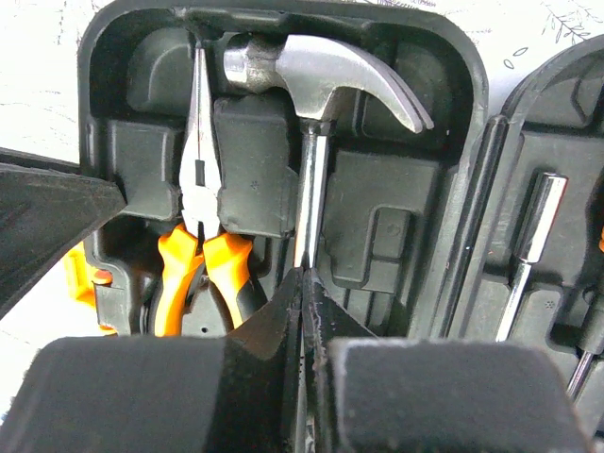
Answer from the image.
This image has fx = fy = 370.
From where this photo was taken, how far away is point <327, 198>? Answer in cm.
14 centimetres
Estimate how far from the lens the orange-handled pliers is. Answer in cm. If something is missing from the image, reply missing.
15 centimetres
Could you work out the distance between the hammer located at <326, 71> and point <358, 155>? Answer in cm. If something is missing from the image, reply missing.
3 centimetres
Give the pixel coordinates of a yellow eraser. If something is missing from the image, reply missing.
missing
